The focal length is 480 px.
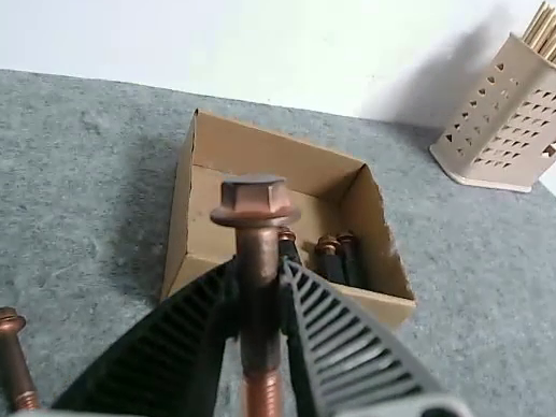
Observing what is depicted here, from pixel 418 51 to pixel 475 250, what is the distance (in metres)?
0.238

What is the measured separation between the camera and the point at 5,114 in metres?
0.362

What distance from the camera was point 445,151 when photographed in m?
0.584

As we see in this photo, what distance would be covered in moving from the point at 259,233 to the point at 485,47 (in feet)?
1.909

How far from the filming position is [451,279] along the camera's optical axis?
43.0 centimetres

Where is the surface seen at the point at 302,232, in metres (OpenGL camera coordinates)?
(0.020, -0.020, -0.394)

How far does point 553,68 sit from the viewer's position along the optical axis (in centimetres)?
48.5

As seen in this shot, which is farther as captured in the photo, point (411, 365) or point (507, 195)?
point (507, 195)

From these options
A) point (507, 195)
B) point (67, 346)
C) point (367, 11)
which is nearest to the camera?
point (67, 346)

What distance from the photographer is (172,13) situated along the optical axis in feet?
1.384

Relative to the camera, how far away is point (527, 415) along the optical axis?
34.9 centimetres

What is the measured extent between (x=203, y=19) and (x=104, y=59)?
9.5cm

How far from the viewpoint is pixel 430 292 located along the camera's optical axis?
1.330ft

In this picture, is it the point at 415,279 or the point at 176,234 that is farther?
the point at 415,279

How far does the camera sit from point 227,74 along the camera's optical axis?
19.17 inches

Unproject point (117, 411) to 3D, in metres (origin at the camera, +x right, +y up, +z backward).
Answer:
(-0.026, -0.033, -0.080)

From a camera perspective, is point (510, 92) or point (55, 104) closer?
point (55, 104)

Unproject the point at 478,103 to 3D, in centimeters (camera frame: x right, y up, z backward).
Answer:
(22.5, 11.8, -54.8)

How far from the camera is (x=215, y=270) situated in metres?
0.121

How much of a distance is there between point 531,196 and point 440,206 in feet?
0.617

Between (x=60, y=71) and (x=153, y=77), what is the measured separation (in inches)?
3.16

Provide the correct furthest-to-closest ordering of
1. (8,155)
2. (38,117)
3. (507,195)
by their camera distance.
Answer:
(507,195) > (38,117) > (8,155)

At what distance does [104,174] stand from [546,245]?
46.9 centimetres
